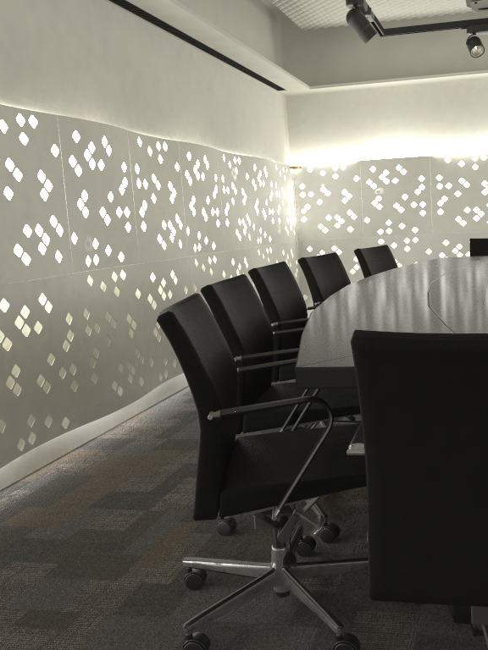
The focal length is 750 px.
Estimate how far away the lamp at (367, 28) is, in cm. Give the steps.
Edge pixels: (367, 8), (367, 42)
Real size ~ 18.6 cm
Size in the image = 42 - 8 = 34 px
Distance from the camera = focal length * real size / size in the image = 750 * 18.6 / 34 = 410.3 cm
